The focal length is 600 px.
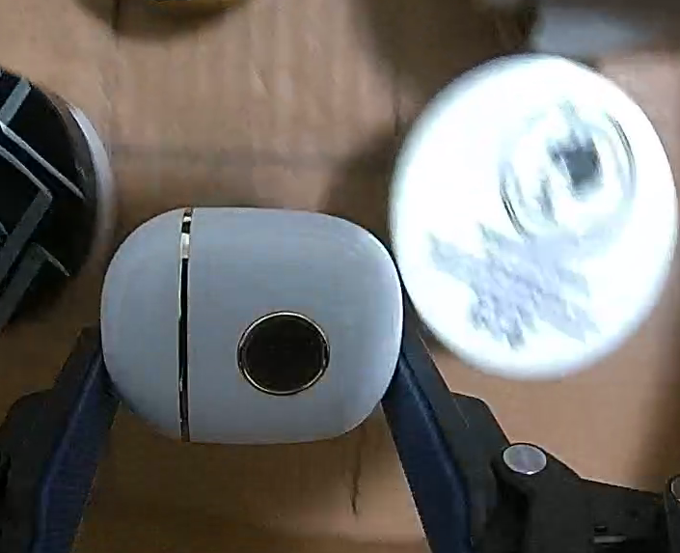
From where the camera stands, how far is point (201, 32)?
146mm

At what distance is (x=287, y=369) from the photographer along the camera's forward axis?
0.304 feet

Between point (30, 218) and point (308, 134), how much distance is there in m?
0.074

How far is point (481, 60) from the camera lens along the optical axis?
14.8cm

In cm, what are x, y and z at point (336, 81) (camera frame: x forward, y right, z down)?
(14.9, 0.0, -5.0)

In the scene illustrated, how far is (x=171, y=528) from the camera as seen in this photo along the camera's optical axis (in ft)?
0.568

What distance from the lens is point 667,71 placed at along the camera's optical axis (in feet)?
0.482

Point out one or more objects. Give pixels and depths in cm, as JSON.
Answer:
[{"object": "white case", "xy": [249, 326], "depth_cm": 9.0}]

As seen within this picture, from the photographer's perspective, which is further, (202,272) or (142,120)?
(142,120)

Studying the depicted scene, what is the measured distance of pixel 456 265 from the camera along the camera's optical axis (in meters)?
0.119

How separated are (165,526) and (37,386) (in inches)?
2.39

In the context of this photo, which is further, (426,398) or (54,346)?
(54,346)

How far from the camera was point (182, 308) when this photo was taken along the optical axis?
8.9cm

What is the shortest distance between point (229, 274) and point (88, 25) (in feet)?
0.338

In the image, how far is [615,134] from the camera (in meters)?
0.113

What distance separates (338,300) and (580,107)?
65 millimetres

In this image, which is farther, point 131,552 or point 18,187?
point 131,552

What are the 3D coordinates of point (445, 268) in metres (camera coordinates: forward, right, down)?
(0.119, 0.021, -0.001)
